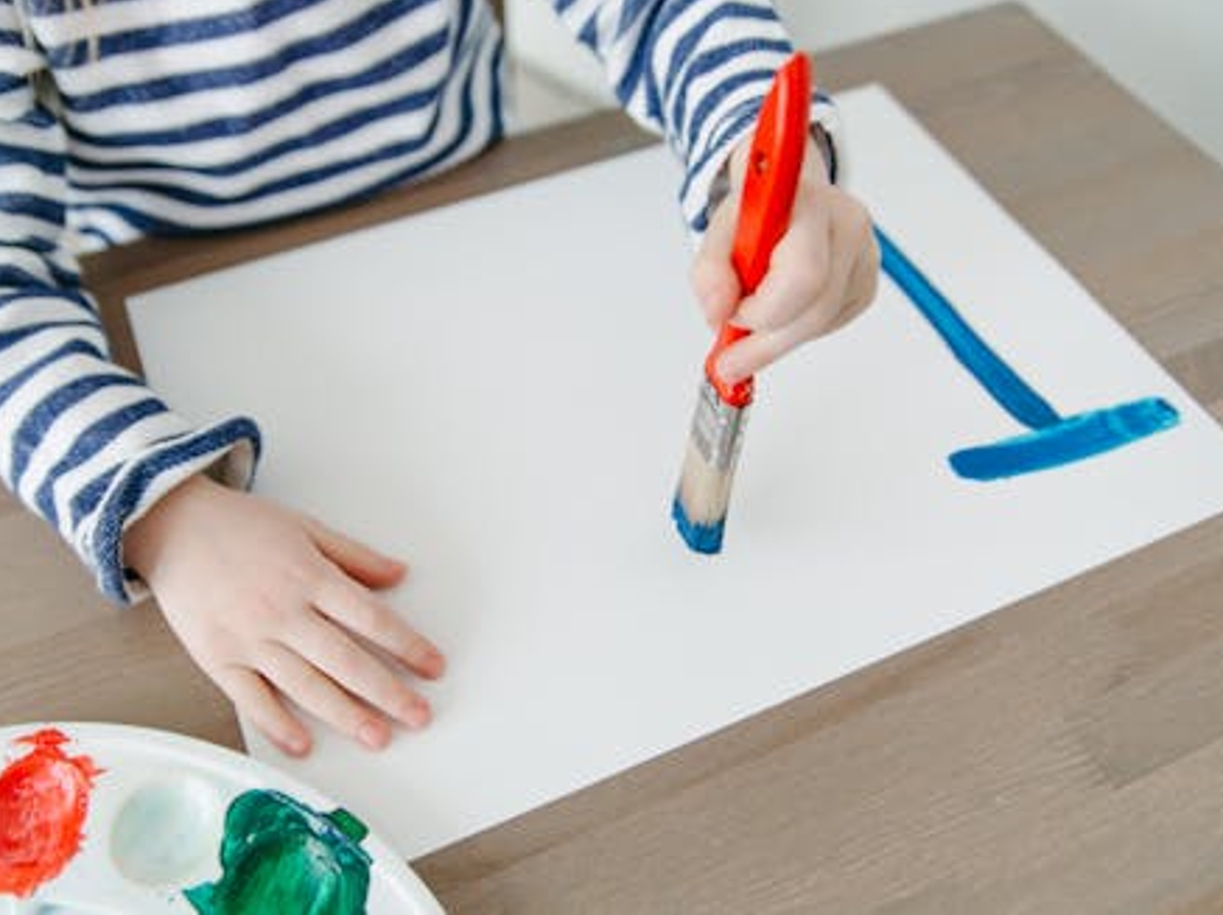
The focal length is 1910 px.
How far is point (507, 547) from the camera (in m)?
0.77
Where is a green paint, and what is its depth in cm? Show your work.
Position in the image: (286, 860)
Endpoints: (186, 891), (368, 854)
Size in the image = √((368 − 186)² + (891 − 854)²) = 186 px
Physical size ≈ 6.5 cm
Distance from the camera = focal length × physical size / size in the image = 1910 × 6.5 / 186 = 66.7 cm
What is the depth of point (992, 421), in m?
0.80
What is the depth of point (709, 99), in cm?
84.2
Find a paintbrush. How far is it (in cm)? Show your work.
Position in the image: (751, 272)
Endpoints: (689, 547), (796, 54)
Size in the image = √((796 − 689)² + (547 − 54)²) = 504 px
Physical size ≈ 17.8 cm
Distance from the camera = focal length × physical size / size in the image = 1910 × 17.8 / 504 = 67.5 cm
